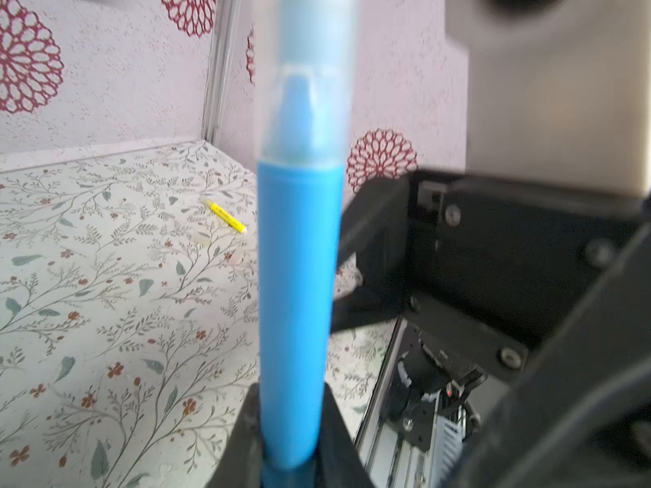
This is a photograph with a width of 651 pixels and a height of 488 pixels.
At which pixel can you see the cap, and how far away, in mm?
(304, 84), 38 mm

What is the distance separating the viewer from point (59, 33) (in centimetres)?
43.1

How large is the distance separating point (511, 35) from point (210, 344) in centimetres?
40.1

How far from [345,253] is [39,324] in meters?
0.408

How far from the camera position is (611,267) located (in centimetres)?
8.2

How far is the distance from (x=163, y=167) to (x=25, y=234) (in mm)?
312

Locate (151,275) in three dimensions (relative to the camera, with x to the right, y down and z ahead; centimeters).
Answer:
(-27.6, 4.7, 40.2)

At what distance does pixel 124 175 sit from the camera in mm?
542

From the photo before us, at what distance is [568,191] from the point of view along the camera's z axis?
95 millimetres

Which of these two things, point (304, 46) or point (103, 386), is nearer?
point (304, 46)

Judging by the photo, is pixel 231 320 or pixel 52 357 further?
pixel 231 320

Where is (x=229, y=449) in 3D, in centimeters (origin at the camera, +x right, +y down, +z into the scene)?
(-2.3, 4.6, 6.3)

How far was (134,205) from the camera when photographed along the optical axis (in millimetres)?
492

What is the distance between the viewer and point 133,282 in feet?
1.253

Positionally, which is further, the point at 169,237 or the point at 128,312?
the point at 169,237

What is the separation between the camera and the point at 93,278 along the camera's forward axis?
35.9 centimetres

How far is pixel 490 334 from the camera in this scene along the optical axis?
112mm

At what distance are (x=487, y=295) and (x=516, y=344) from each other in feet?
0.057

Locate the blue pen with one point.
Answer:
[298, 296]
